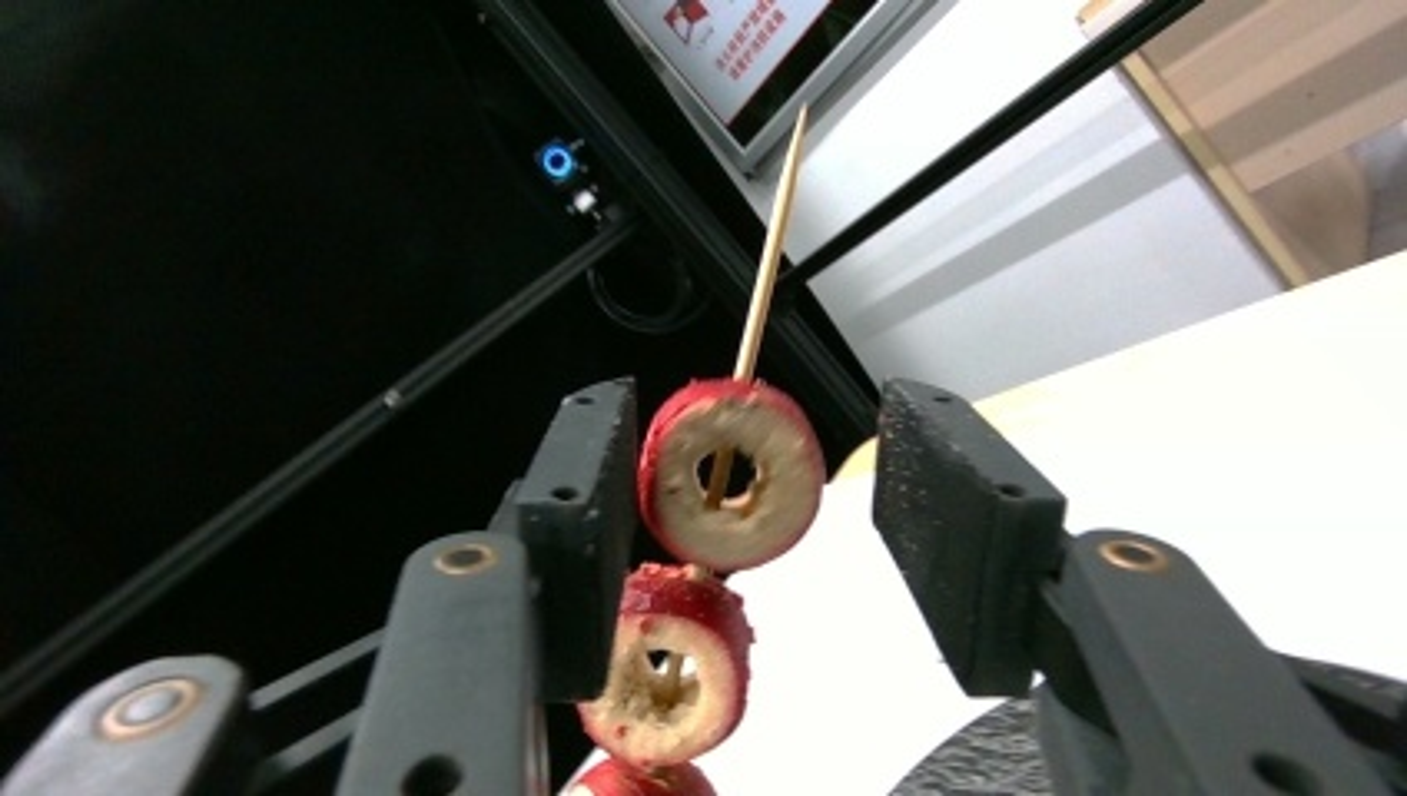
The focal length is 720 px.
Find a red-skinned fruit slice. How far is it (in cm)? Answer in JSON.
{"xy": [741, 416], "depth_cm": 10.6}
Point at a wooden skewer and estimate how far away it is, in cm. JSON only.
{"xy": [721, 485], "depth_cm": 10.9}
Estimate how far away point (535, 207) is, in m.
1.46
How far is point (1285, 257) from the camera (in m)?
1.21
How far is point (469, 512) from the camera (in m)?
1.27
